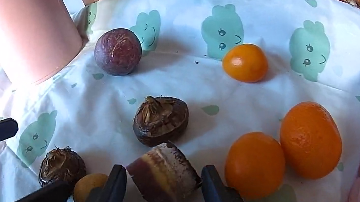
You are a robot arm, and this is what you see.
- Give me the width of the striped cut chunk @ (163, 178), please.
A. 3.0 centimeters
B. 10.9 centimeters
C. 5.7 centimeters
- A.
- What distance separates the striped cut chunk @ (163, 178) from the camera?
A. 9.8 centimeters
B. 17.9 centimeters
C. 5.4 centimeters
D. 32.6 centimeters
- A.
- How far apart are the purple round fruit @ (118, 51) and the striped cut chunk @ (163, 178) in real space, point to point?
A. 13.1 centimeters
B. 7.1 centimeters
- A.
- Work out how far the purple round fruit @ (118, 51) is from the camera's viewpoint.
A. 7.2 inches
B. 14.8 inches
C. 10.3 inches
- A.
